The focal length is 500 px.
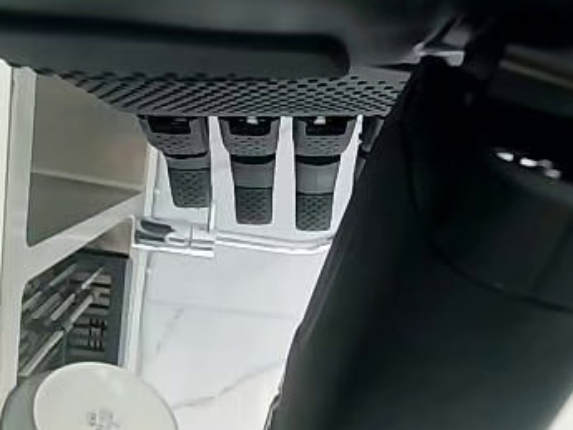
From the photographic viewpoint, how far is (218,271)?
31.11 inches

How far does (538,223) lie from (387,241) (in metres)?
0.02

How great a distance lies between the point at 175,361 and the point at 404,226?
811mm

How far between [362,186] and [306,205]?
0.13 meters

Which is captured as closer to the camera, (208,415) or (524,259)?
(524,259)

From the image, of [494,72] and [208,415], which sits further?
[208,415]

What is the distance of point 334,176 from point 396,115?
11.2cm

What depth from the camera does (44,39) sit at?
0.06 meters

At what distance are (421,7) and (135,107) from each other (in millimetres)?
61

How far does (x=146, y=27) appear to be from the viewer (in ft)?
0.20

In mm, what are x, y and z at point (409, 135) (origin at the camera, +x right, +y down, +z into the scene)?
(15, -10, 61)

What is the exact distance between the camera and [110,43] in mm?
64

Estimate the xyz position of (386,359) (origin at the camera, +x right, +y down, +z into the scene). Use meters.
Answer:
(0.014, 0.020, 0.069)

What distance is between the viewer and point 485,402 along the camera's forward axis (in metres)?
0.07

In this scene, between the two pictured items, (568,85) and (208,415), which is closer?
(568,85)

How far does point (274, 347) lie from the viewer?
2.714 ft

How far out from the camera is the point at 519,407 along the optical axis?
0.07m

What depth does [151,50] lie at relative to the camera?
0.07 meters

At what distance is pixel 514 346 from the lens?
0.06 meters

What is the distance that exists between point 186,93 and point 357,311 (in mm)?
51

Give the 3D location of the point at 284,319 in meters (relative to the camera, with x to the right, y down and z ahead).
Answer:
(-0.003, 0.169, 0.819)
